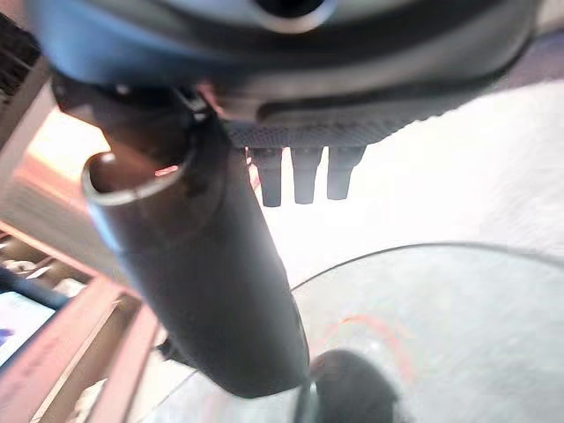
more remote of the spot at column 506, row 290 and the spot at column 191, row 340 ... spot at column 506, row 290
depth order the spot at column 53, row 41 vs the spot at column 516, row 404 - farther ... spot at column 516, row 404
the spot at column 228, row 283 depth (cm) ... 6
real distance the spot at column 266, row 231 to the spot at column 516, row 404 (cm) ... 15
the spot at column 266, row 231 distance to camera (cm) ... 7
